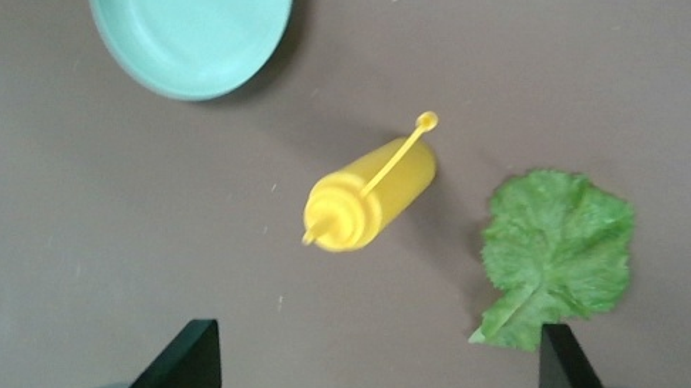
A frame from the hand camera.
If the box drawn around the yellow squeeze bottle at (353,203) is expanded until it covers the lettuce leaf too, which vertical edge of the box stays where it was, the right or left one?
left

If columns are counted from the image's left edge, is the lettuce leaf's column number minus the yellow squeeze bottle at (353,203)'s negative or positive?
positive

